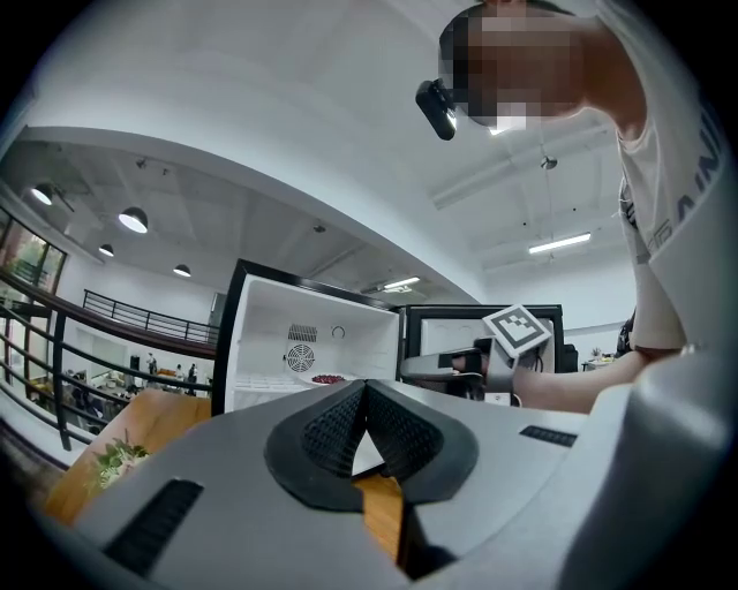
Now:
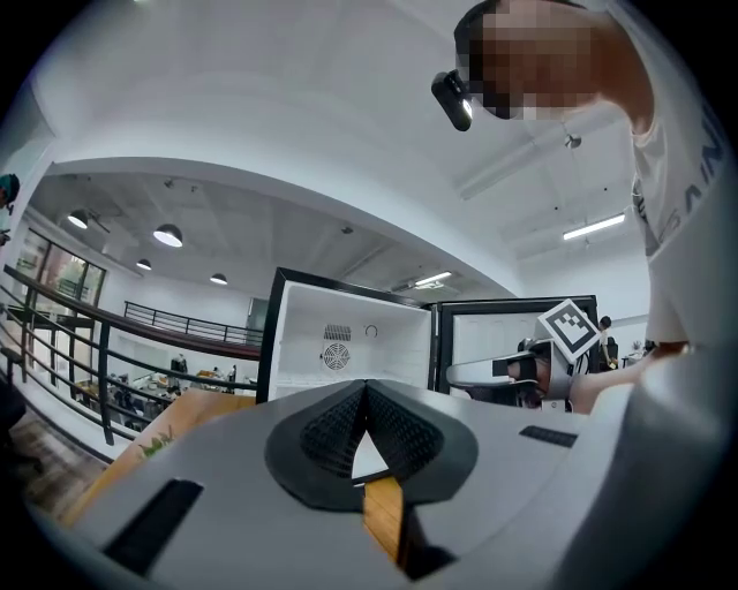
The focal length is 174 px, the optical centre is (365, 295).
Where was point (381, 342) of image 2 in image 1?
[348, 344]
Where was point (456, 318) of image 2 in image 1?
[423, 322]
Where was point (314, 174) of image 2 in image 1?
[291, 168]
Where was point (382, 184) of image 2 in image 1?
[359, 186]
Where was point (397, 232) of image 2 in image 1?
[370, 234]
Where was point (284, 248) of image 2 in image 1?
[253, 242]
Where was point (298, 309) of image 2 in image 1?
[259, 306]
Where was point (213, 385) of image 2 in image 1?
[173, 385]
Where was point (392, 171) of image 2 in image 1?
[371, 173]
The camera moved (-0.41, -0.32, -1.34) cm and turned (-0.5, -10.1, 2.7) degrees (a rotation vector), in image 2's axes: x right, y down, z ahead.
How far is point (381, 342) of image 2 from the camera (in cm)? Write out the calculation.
Same point in image 1: (348, 344)
Lens distortion: small
Without the rotation = (348, 344) rotated by (0.5, 10.1, -2.7) degrees = (381, 342)
Parallax in x = 381 − 381 = 0 px, too small to triangulate
Depth by eye ≈ 60.8 cm
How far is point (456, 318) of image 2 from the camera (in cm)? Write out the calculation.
Same point in image 1: (423, 322)
Lens distortion: small
Without the rotation = (423, 322) rotated by (0.5, 10.1, -2.7) degrees = (461, 319)
Parallax in x = 461 − 456 = 5 px, too small to triangulate
Depth by eye ≈ 40.3 cm
